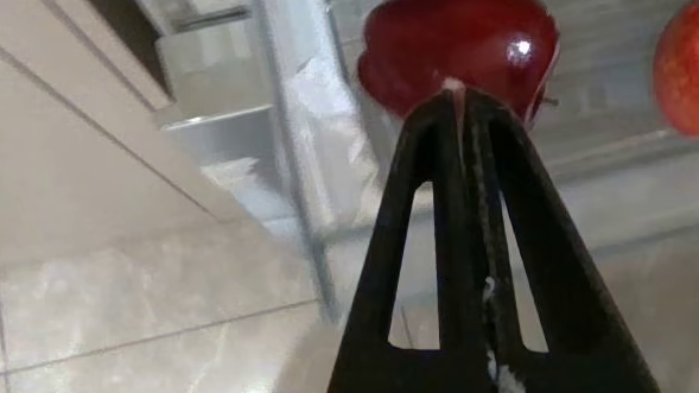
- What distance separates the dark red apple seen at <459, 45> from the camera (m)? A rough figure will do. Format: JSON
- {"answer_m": 0.3}
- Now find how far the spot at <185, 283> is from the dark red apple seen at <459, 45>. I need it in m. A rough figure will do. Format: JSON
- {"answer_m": 1.0}
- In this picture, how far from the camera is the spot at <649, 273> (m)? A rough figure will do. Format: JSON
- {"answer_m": 1.2}
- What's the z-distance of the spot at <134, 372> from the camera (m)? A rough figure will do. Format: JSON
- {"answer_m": 1.2}
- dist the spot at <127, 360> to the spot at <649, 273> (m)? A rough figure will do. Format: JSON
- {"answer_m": 0.8}
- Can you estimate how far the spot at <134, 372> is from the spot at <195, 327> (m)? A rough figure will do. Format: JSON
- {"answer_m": 0.1}
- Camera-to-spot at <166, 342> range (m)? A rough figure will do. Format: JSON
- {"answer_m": 1.2}
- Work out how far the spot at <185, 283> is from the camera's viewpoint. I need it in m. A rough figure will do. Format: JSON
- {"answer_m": 1.2}
